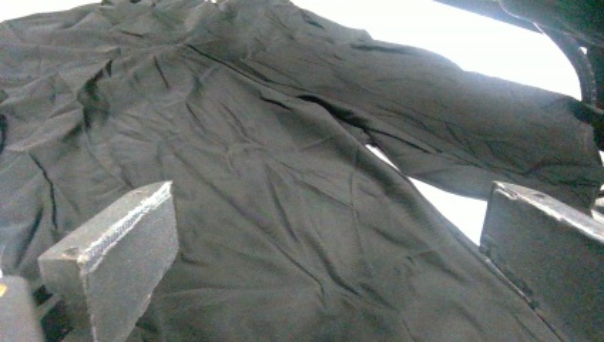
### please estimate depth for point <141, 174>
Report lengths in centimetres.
approximately 17.9 centimetres

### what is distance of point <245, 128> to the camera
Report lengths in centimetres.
approximately 21.7 centimetres

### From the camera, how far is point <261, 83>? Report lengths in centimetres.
approximately 25.4 centimetres

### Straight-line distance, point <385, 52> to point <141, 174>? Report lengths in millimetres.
approximately 274 millimetres

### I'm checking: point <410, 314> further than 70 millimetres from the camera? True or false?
true

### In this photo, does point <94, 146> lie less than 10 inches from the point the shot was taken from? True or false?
true

